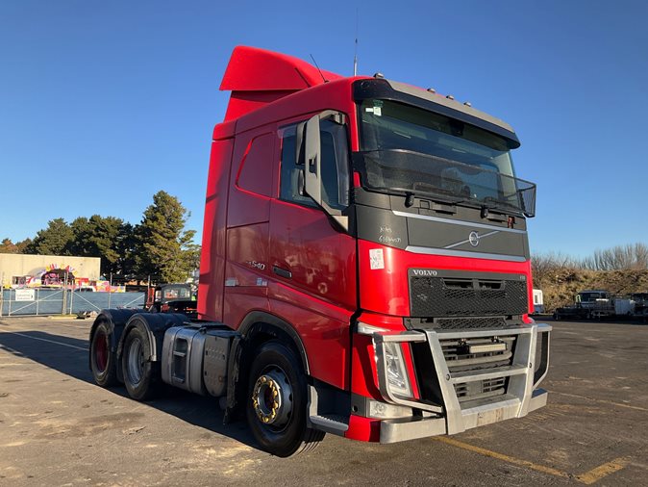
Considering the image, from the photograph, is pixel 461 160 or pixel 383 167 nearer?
pixel 383 167

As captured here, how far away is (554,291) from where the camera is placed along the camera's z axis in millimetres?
57719

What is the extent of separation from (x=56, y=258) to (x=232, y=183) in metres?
63.9

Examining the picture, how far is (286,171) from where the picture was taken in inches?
197

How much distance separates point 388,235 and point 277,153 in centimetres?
181

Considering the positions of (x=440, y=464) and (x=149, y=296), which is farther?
(x=149, y=296)

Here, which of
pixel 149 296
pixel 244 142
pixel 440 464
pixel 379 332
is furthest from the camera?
pixel 149 296

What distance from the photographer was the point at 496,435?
568cm

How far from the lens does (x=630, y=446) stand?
5320mm

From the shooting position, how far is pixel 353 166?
4191mm

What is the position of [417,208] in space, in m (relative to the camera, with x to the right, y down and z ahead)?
(0.81, -0.30, 4.23)

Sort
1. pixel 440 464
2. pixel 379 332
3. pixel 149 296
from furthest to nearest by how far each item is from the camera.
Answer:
pixel 149 296, pixel 440 464, pixel 379 332

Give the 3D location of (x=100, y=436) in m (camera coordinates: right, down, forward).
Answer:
(-2.48, 2.14, 5.44)

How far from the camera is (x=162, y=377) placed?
21.4 feet

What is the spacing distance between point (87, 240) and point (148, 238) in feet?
74.8

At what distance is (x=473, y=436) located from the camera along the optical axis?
5637 mm

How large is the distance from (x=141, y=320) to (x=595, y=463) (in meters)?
5.95

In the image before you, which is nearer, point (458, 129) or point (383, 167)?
point (383, 167)

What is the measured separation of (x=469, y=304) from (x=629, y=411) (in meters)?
4.37

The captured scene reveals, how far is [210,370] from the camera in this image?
219 inches

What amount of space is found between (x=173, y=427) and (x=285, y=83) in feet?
14.2

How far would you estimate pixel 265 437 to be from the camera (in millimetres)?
4820

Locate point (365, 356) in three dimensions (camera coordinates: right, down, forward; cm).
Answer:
(33, 89, 387)
